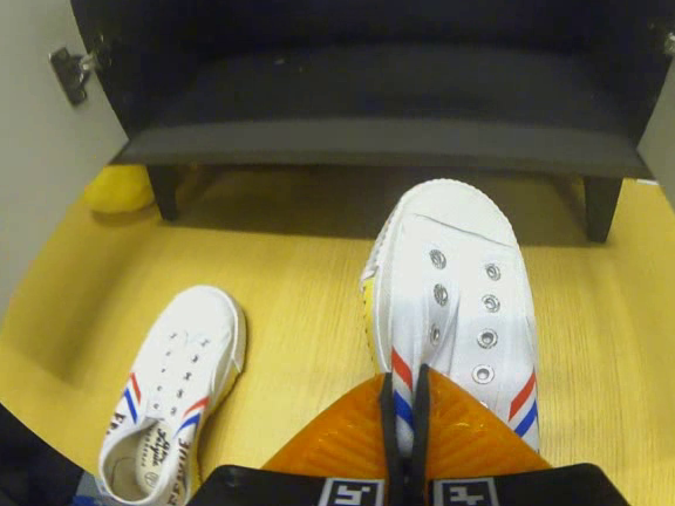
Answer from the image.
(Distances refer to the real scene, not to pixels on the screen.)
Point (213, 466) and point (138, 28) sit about 446 mm from each other.
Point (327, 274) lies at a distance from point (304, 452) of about 234 mm.
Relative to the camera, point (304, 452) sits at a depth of 92 mm.
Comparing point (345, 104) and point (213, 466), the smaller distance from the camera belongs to point (213, 466).
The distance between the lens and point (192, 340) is 256 mm.
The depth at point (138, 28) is 278 mm.
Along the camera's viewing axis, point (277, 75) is 359 mm out.
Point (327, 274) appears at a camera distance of 322 mm.
